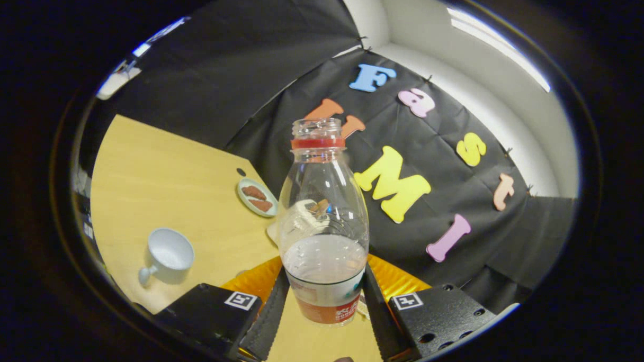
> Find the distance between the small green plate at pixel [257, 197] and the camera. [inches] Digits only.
26.2
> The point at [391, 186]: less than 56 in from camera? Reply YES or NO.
YES
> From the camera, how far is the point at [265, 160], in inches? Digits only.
38.5
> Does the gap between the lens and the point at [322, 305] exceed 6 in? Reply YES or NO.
NO
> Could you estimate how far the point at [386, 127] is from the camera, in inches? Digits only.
35.5
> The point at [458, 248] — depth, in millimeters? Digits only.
664
